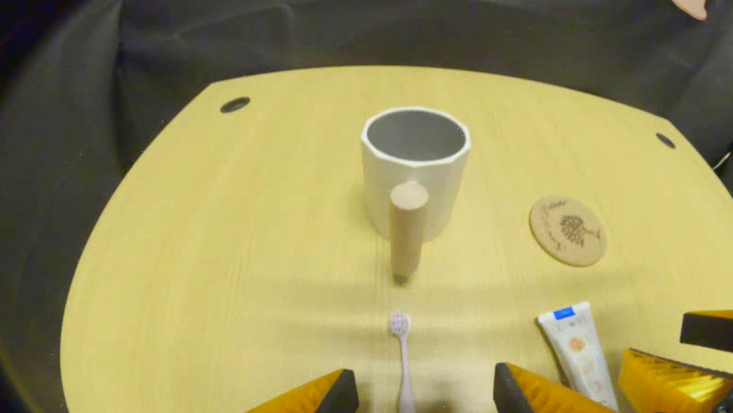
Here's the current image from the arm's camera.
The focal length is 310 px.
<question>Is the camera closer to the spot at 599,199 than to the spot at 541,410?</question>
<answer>No.</answer>
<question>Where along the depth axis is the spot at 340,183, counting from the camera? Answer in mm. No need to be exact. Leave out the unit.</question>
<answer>298</answer>
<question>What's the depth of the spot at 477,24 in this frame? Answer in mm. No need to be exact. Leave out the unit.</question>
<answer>454</answer>
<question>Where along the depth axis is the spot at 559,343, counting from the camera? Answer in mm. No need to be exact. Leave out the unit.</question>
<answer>167</answer>
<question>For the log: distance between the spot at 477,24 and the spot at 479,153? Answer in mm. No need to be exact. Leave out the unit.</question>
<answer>369</answer>
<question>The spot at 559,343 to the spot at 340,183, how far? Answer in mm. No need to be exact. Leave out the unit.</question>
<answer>253</answer>
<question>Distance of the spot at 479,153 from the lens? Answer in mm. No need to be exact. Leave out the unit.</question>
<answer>321</answer>
